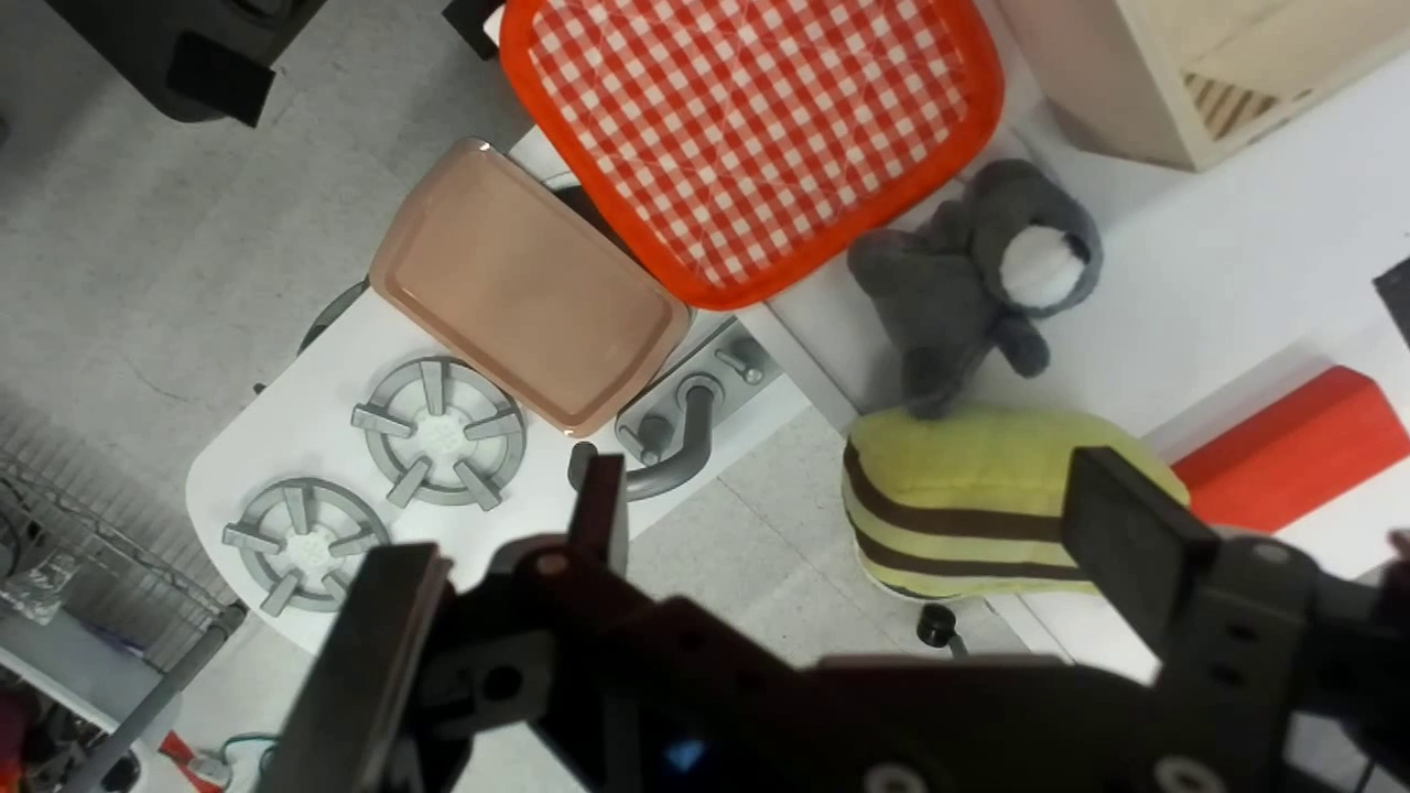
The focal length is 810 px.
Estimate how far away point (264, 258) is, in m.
1.085
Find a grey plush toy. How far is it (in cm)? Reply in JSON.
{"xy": [935, 296], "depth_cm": 20.4}
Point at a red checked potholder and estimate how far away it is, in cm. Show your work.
Position in the image: (749, 132)
Endpoints: (560, 155), (977, 155)
Size in pixels = 977 - 560 = 417 px
True size ~ 11.0 cm
Distance = focal length * true size / size in pixels = 810 * 11.0 / 417 = 21.4 cm
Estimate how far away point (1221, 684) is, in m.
0.084
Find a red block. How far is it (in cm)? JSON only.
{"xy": [1299, 451], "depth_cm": 23.6}
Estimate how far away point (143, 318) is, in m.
1.121
